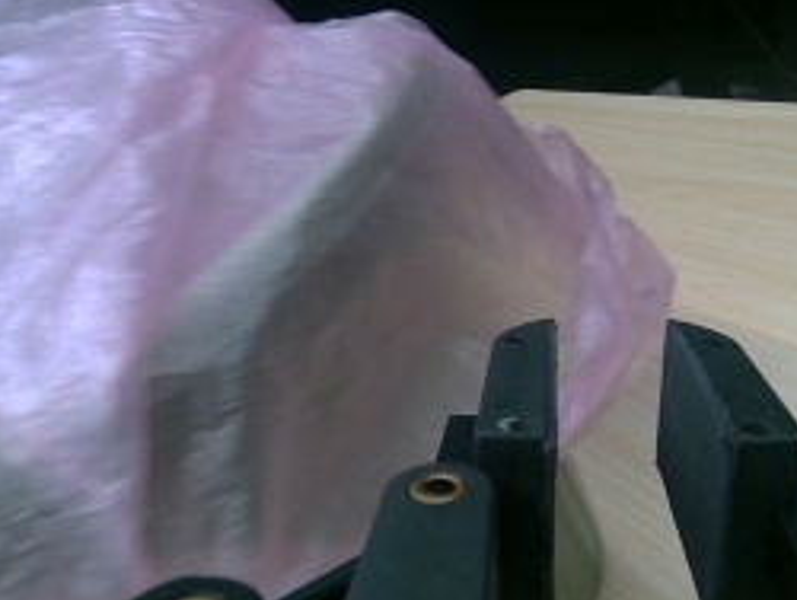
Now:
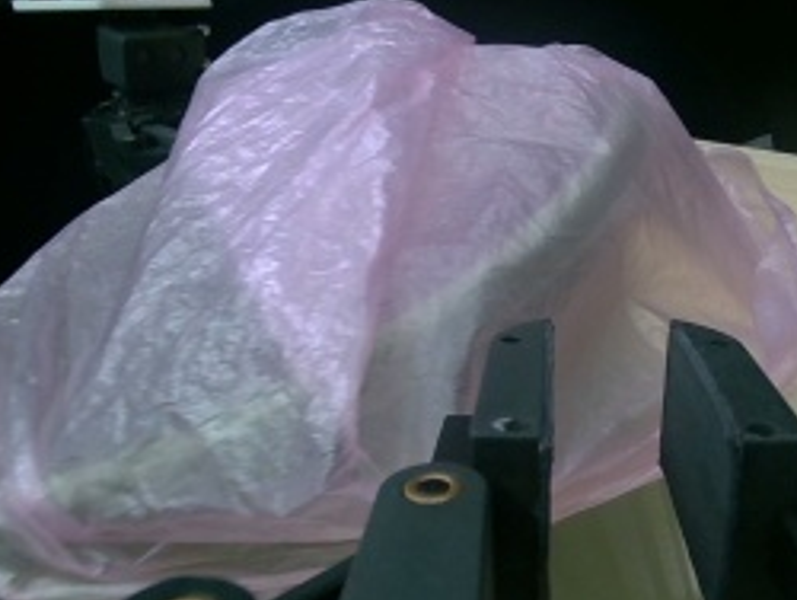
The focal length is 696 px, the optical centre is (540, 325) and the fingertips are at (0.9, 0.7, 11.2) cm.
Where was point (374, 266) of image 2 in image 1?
[144, 278]
